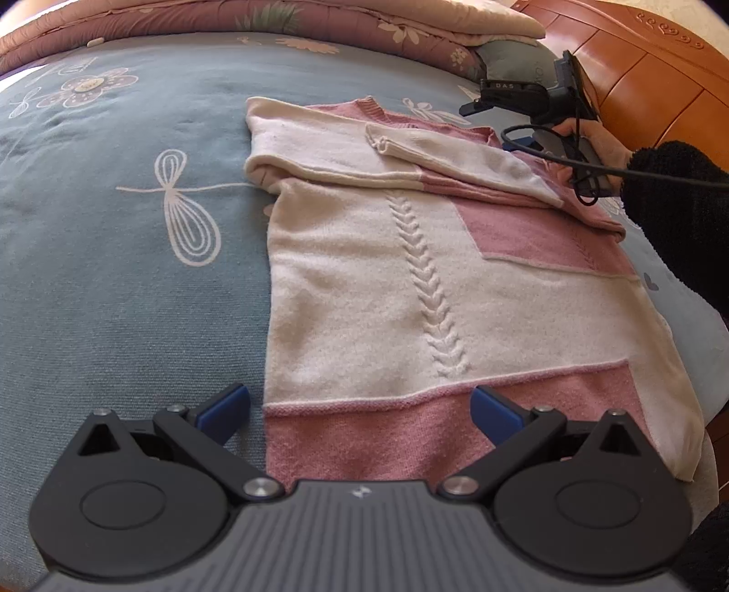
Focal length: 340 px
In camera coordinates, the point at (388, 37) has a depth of six hundred ninety-five millimetres.
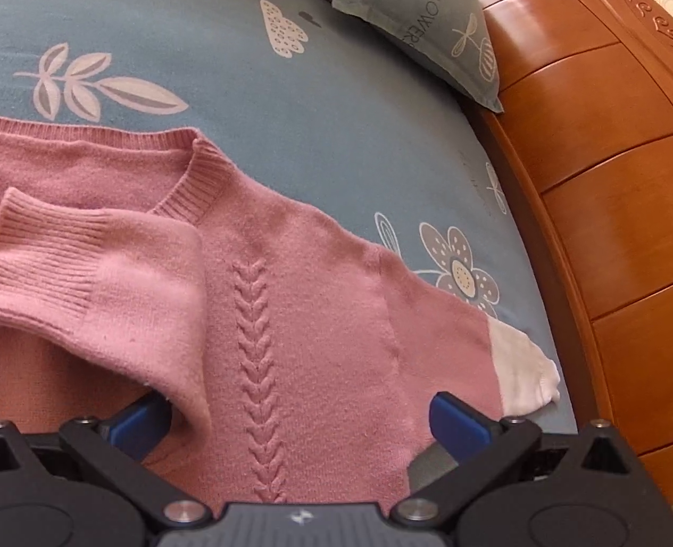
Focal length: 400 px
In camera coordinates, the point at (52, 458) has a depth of seventy millimetres.
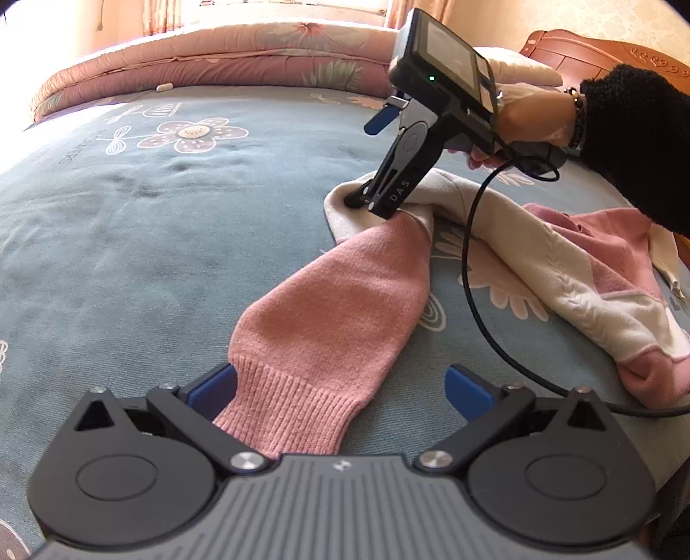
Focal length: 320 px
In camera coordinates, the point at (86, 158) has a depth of three hundred thirty-nine millimetres.
